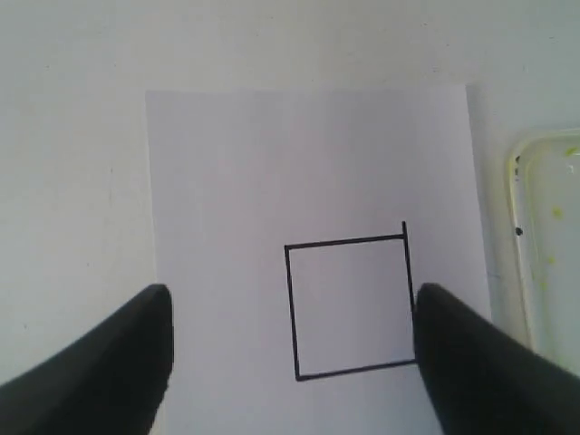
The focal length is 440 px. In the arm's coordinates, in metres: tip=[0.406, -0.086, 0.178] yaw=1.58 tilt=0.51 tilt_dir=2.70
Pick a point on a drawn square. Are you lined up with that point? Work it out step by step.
Drawn square: pixel (349, 285)
Where the gripper would land: (228, 273)
Offset right in the image ~ 0.079 m
Offset up in the image ~ -0.010 m
Image right, in the arm's axes = (cos(yaw), sin(yaw)) = (cos(1.58), sin(1.58)) = (-0.009, 1.000)
Image up, in the arm's axes = (-sin(yaw), cos(yaw)) = (-1.000, -0.009)
Move = offset right * image right + offset up * image up = 0.079 * (-0.009, 1.000) + (-0.010) * (-1.000, -0.009) = (0.009, 0.079) m
Goal = tip + move = (0.406, -0.086) + (0.009, 0.079) = (0.415, -0.007) m
Distance to move = sqrt(0.009**2 + 0.079**2) = 0.080 m
Lined up (within 0.02 m)? 0.080 >= 0.02, so no
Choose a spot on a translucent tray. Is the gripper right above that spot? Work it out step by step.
Translucent tray: pixel (545, 162)
Where the gripper would land: (228, 273)
Offset right in the image ~ 0.230 m
Offset up in the image ~ 0.078 m
Image right, in the arm's axes = (cos(yaw), sin(yaw)) = (cos(1.58), sin(1.58)) = (-0.009, 1.000)
Image up, in the arm's axes = (-sin(yaw), cos(yaw)) = (-1.000, -0.009)
Move = offset right * image right + offset up * image up = 0.230 * (-0.009, 1.000) + 0.078 * (-1.000, -0.009) = (-0.080, 0.229) m
Goal = tip + move = (0.406, -0.086) + (-0.080, 0.229) = (0.326, 0.143) m
Distance to move = sqrt((-0.080)**2 + 0.229**2) = 0.243 m
Lined up (within 0.02 m)? 0.243 >= 0.02, so no
